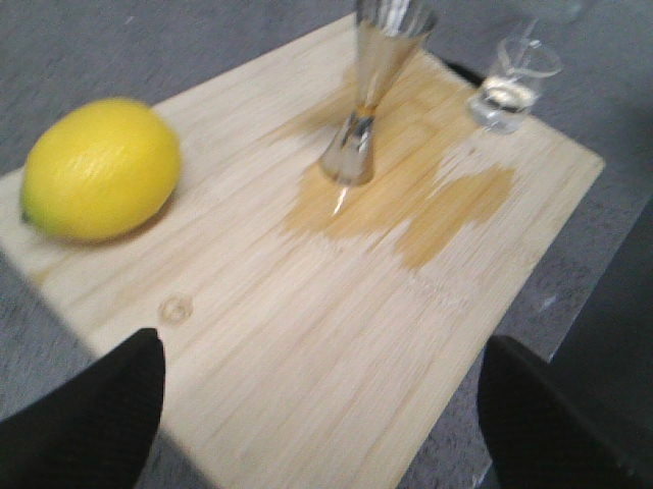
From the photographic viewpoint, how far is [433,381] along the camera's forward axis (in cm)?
27.1

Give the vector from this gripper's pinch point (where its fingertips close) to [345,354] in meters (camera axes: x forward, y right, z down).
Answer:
(0.153, 0.010, 0.037)

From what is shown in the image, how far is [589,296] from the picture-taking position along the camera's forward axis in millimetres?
350

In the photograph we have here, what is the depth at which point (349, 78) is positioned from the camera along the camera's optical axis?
440 millimetres

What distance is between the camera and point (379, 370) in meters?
0.268

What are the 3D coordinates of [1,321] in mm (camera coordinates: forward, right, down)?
(262, -168, 50)

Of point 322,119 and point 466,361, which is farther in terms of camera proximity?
point 322,119

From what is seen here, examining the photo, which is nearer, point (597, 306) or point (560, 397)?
point (560, 397)

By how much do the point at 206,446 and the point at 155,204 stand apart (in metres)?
0.126

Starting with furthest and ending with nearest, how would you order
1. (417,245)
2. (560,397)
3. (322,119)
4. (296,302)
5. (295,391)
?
1. (322,119)
2. (417,245)
3. (296,302)
4. (295,391)
5. (560,397)

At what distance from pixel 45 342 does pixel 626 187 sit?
45.3 cm

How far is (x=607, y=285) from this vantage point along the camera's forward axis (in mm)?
359

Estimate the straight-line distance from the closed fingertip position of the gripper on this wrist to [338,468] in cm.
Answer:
14.1

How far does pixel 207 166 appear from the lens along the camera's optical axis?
1.102 ft

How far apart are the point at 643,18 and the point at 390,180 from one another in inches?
22.06

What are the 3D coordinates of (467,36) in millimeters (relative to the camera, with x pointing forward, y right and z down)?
(571, 159, -212)

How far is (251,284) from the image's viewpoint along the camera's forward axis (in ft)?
0.931

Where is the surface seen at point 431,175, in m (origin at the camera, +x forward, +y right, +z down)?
(0.377, 0.078, -0.036)

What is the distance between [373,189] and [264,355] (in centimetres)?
14.8

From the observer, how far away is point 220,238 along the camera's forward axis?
0.300 metres

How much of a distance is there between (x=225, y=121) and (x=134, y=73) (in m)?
0.107

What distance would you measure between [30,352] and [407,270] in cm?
21.1

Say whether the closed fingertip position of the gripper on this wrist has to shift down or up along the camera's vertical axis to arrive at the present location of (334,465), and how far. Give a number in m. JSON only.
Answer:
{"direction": "down", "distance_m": 0.078}

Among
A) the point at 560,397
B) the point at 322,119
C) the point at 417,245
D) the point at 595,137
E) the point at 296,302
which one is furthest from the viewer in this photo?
the point at 595,137

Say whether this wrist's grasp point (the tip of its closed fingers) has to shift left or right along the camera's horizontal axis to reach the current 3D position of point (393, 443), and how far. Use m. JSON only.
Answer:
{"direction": "right", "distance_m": 0.033}

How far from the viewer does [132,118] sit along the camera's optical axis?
0.263 meters

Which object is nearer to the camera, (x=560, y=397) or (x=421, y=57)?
(x=560, y=397)
